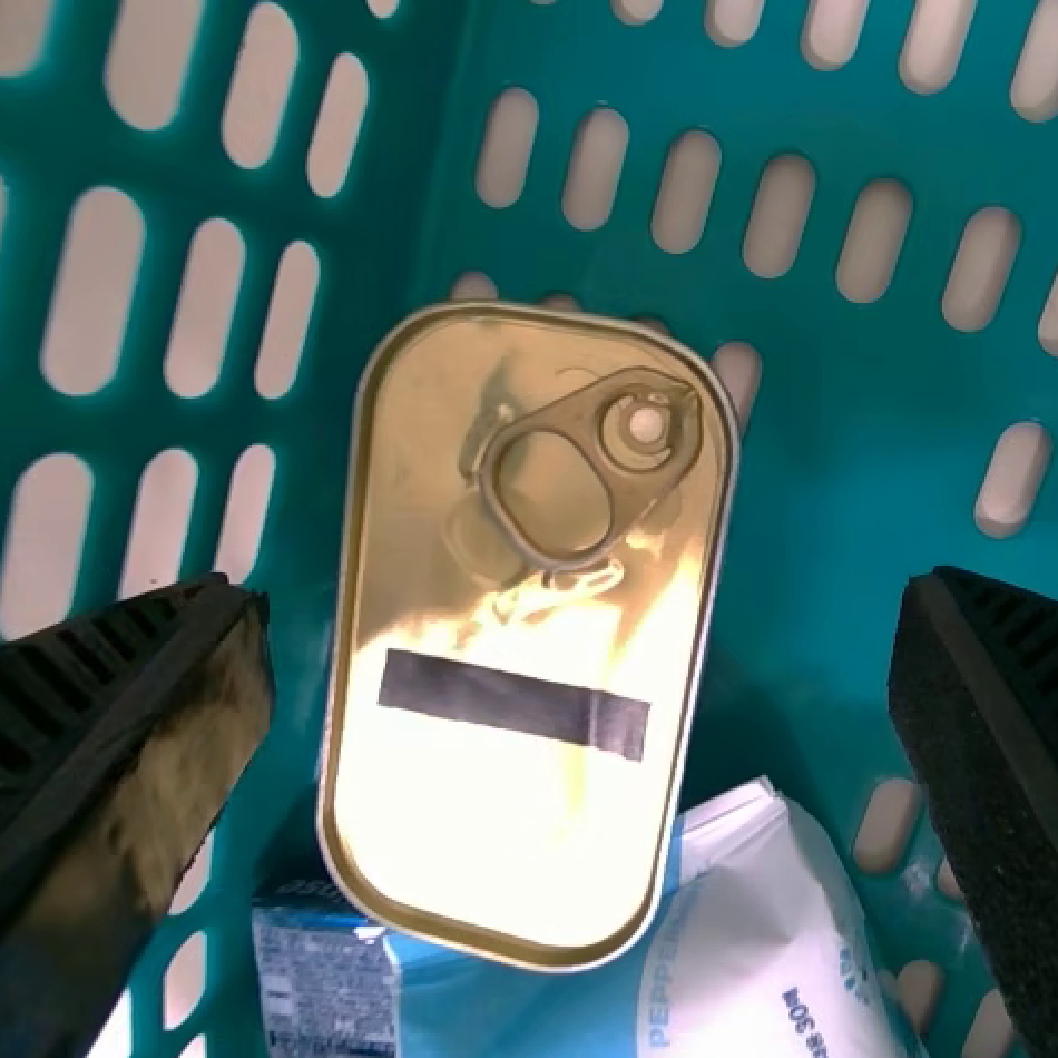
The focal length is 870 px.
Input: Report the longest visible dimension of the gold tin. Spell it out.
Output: One hundred two millimetres.
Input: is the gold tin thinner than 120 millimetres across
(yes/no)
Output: Yes.
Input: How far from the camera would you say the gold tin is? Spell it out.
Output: One hundred thirty-four millimetres.
